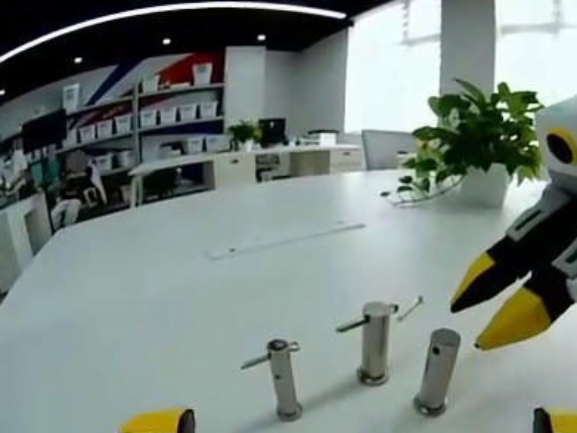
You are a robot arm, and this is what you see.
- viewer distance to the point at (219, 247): 52 cm.
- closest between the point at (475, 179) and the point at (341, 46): The point at (475, 179).
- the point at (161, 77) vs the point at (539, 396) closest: The point at (539, 396).
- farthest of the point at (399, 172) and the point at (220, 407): The point at (399, 172).
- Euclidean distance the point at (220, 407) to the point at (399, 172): 129 cm.
